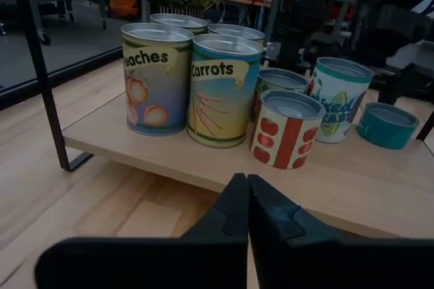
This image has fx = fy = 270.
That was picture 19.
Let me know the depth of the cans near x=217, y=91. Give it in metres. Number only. 0.246
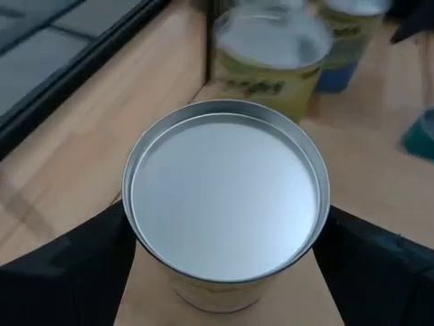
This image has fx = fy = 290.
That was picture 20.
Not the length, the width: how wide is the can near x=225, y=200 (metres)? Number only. 0.064
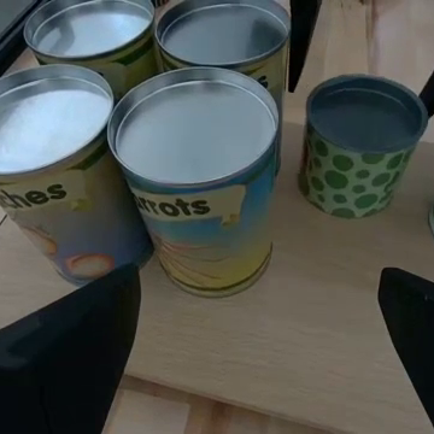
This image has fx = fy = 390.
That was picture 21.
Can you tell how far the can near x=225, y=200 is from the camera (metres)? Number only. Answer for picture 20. 0.090
